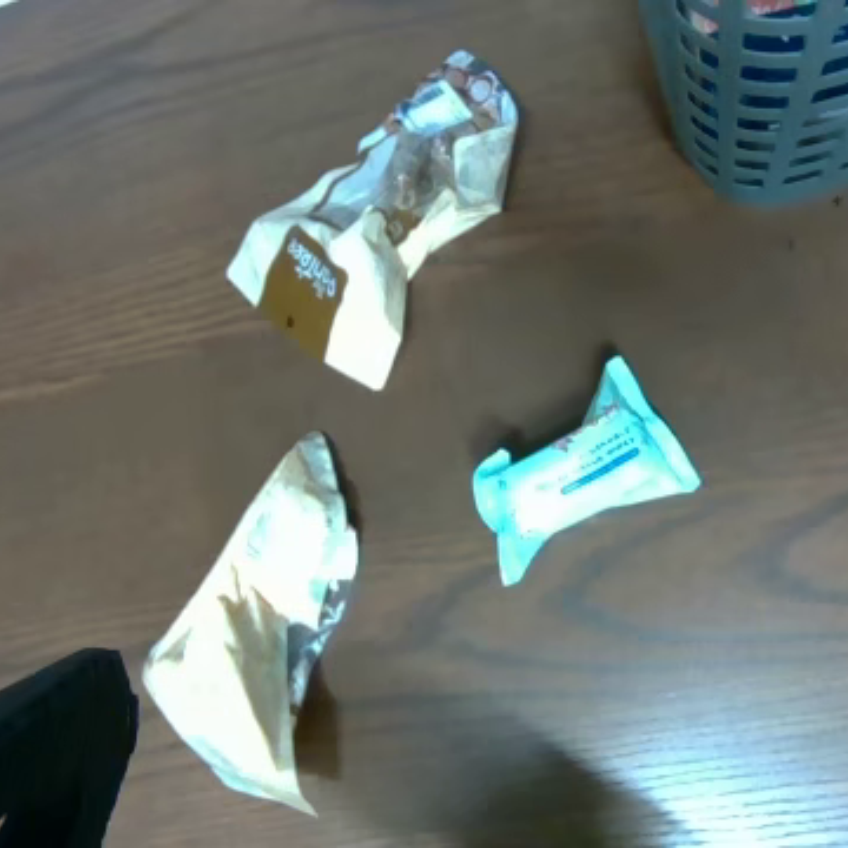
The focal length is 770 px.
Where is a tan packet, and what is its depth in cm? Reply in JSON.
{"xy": [239, 648], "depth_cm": 42.6}
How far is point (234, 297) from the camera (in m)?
0.532
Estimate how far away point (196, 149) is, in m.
0.564
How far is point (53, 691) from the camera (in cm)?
8.2
